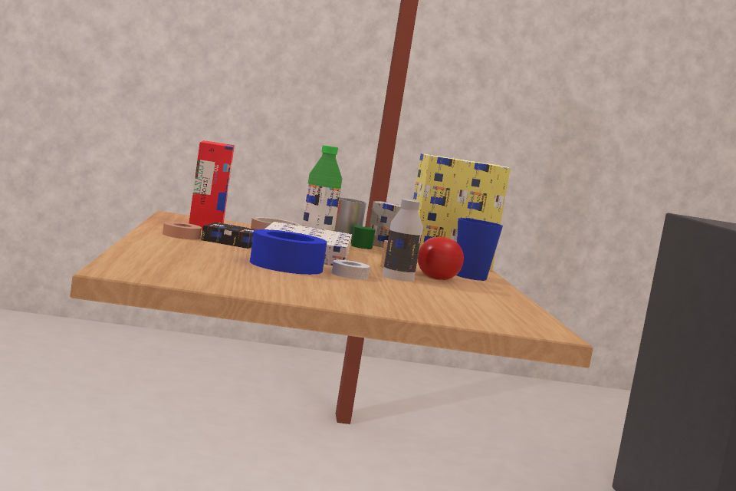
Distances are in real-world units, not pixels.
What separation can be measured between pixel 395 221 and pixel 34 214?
10.060ft

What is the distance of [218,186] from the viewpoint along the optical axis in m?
1.747

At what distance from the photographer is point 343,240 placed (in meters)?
1.659

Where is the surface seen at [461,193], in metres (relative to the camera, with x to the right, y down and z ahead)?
(0.176, -0.097, 1.783)

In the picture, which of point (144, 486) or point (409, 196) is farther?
point (409, 196)

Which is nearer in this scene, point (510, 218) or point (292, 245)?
point (292, 245)

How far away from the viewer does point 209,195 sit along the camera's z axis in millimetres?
1748

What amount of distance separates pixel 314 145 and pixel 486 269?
2687mm

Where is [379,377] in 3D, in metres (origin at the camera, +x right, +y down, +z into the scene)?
(0.051, 0.570, 4.099)

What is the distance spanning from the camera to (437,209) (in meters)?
1.776

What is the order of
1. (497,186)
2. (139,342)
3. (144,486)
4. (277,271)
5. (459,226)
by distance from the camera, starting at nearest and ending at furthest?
1. (277,271)
2. (459,226)
3. (497,186)
4. (144,486)
5. (139,342)

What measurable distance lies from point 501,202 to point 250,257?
0.551m

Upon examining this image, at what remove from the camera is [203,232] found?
162.3 centimetres

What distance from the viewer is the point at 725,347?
254.8cm

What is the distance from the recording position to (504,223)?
4419 millimetres

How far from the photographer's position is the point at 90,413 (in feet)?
10.154

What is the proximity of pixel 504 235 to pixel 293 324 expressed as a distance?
10.845 feet
